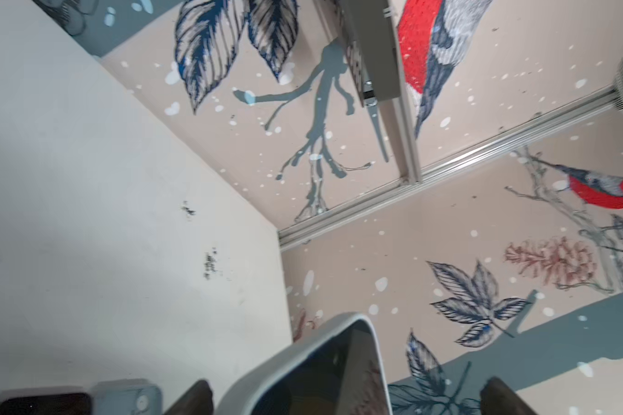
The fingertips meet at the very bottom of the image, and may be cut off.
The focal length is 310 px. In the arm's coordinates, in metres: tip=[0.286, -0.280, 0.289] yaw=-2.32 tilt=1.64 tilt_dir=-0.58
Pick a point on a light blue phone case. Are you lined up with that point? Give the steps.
Light blue phone case: at (128, 407)
Spot straight below the gripper: left of the picture
Gap right in the picture ≈ 0.083 m
Gap up in the picture ≈ 0.175 m
Picture right, in the arm's axes = (cos(yaw), sin(yaw)) = (cos(-2.32), sin(-2.32)) = (-0.681, -0.732)
Picture up, in the arm's axes = (-sin(yaw), cos(yaw)) = (0.732, -0.681)
Move = gap right × picture right + gap up × picture up = 0.083 × (-0.681, -0.732) + 0.175 × (0.732, -0.681) = (0.072, -0.180) m
Goal = tip + move = (0.286, -0.280) + (0.072, -0.180) = (0.358, -0.460) m
Distance to move = √(0.072² + (-0.180)²) = 0.194 m
Lined up (within 0.02 m)? 0.194 ≥ 0.02, so no
